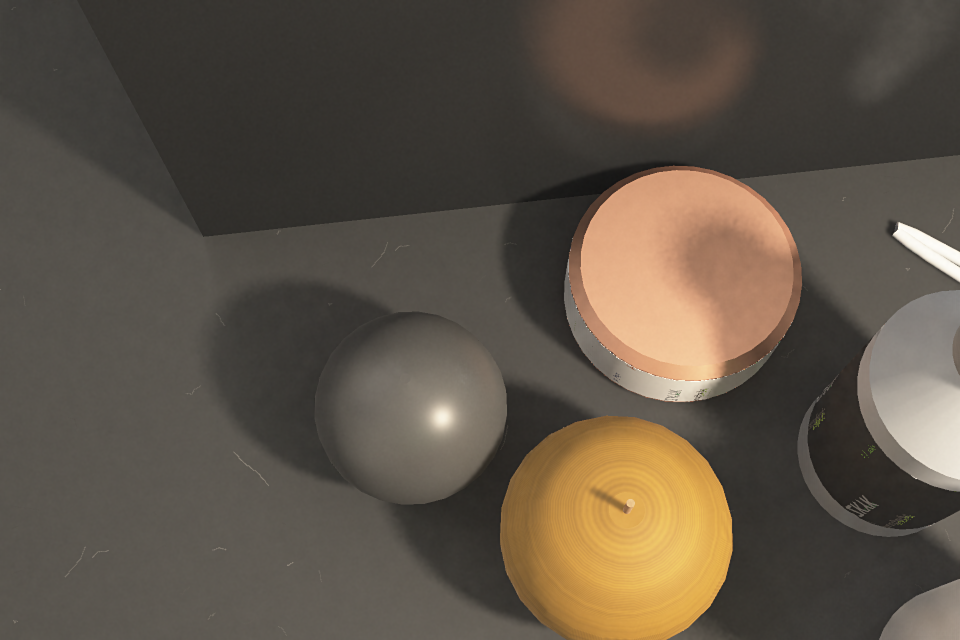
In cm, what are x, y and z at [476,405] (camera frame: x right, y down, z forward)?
(-0.1, 2.8, 38.7)

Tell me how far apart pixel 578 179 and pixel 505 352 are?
0.074m

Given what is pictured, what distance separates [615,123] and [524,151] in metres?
0.035

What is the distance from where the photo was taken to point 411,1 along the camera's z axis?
34.3cm

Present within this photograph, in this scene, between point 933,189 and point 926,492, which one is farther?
point 933,189

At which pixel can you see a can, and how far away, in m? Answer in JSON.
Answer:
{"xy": [681, 283], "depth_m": 0.425}

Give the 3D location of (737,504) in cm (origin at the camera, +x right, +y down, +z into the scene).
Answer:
(9.4, 6.7, 43.2)

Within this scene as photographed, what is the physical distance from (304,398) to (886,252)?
0.770 feet

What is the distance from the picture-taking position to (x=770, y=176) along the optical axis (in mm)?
479

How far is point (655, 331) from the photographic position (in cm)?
41.9

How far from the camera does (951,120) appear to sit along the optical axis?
0.453 m

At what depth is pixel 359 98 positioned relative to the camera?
15.30 inches

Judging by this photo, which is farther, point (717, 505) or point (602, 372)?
point (602, 372)

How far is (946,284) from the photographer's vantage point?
46.3 cm

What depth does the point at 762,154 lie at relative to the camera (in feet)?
1.513

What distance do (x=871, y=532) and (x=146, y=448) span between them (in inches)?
10.51

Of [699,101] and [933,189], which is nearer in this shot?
[699,101]

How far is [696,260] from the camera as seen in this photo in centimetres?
42.8
